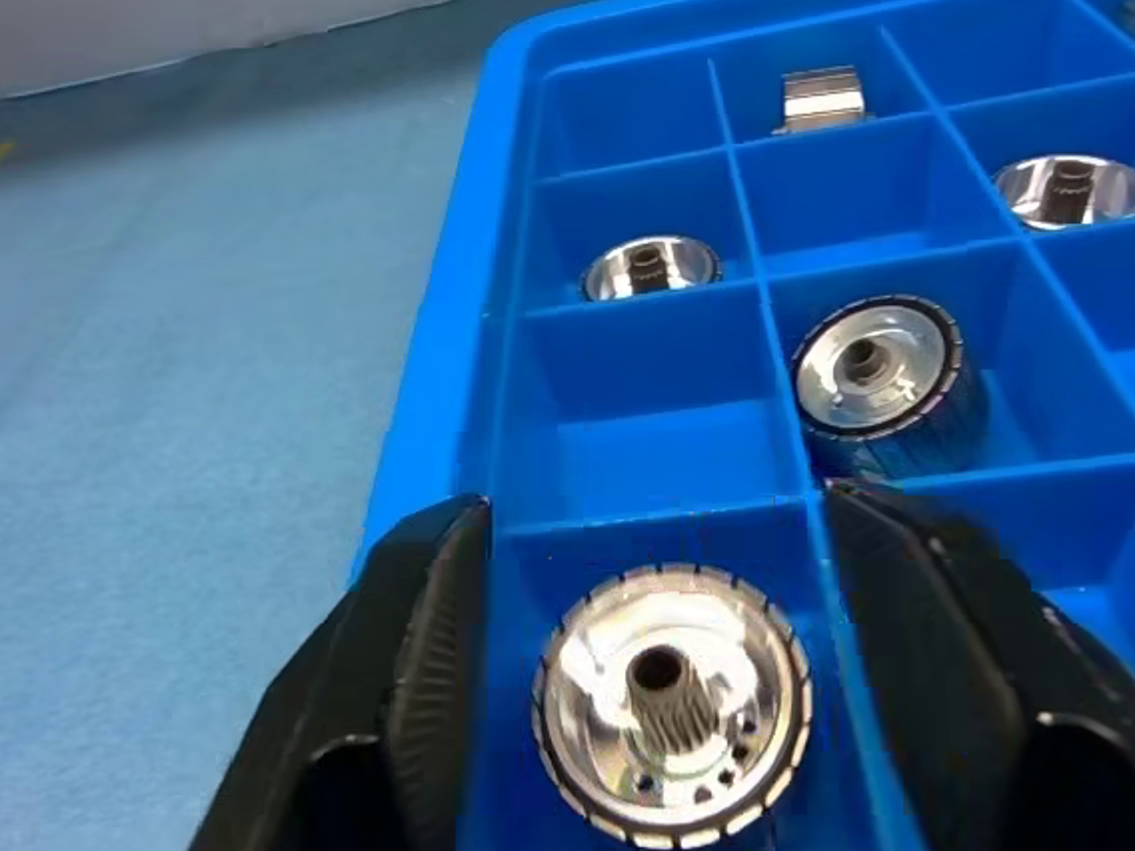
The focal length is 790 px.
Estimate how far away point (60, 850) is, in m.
0.15
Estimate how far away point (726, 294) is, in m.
0.17
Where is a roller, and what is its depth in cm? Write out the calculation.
Location: (672, 714)
Edges: (534, 707), (810, 707)
Size in pixels = 810 − 534 = 276 px
Real size ≈ 4.1 cm
Distance = focal length × real size / size in pixels = 790 × 4.1 / 276 = 11.7 cm
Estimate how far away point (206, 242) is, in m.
0.31
